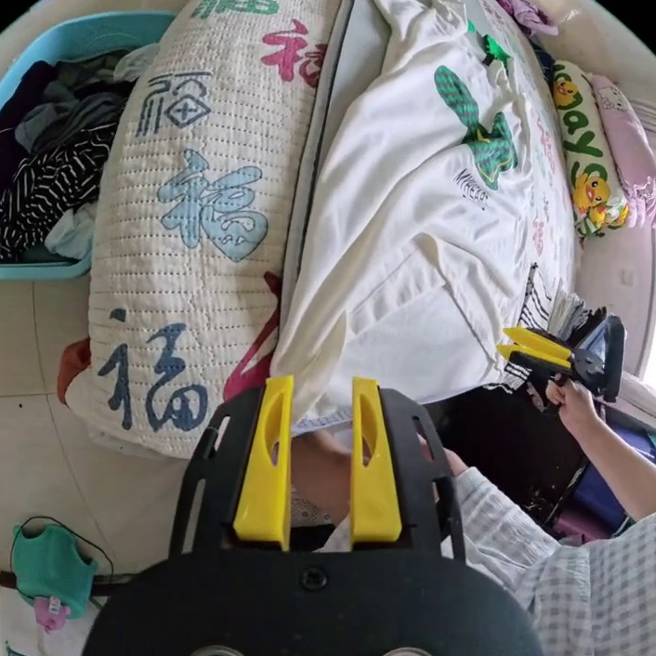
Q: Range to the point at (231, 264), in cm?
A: It's roughly 17.9 cm from the lens.
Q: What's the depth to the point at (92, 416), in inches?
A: Maybe 6.3 in.
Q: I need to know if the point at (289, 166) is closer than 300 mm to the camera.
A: Yes
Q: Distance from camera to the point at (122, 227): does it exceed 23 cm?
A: No
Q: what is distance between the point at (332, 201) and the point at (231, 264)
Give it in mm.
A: That's roughly 89 mm.
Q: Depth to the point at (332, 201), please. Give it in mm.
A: Roughly 191 mm from the viewpoint.
